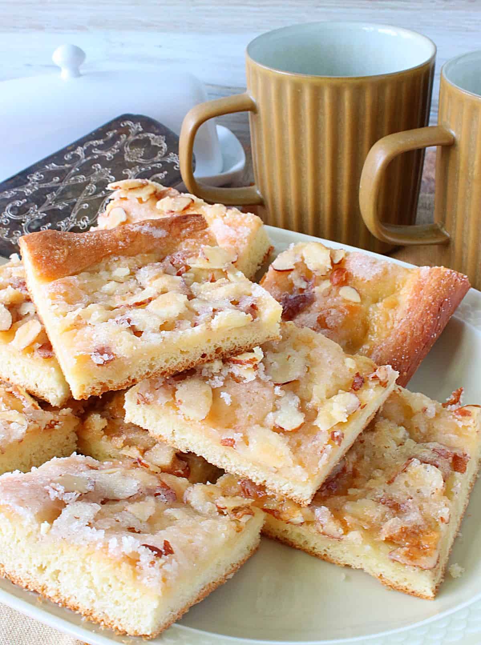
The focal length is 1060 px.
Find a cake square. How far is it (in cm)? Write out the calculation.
Position in the image: (267, 409)
Opposite edges: (125, 419), (385, 398)
Size in the image = √((385 - 125)² + (419 - 398)²) = 261 px
True size ≈ 8.7 cm
Distance = focal length × true size / size in the image = 1060 × 8.7 / 261 = 35.3 cm
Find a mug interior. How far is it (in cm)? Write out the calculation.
Position in the image: (341, 49)
Opposite edges: (247, 49), (434, 49)
Size in the image = 434 - 247 = 187 px
True size ≈ 8.4 cm
Distance = focal length × true size / size in the image = 1060 × 8.4 / 187 = 47.6 cm
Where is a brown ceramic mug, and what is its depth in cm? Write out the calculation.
Position in the image: (325, 125)
Opposite edges: (238, 204), (407, 30)
Size in the image = √((407 - 238)² + (204 - 30)²) = 243 px
True size ≈ 10.5 cm
Distance = focal length × true size / size in the image = 1060 × 10.5 / 243 = 45.8 cm
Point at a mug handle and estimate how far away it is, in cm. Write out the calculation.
Position in the image: (375, 181)
Opposite edges: (392, 242), (405, 130)
Size in the image = √((405 - 392)² + (242 - 130)²) = 113 px
True size ≈ 4.5 cm
Distance = focal length × true size / size in the image = 1060 × 4.5 / 113 = 42.2 cm
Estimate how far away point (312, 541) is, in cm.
35.5
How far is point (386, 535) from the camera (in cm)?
34.1
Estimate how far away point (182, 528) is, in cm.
34.2
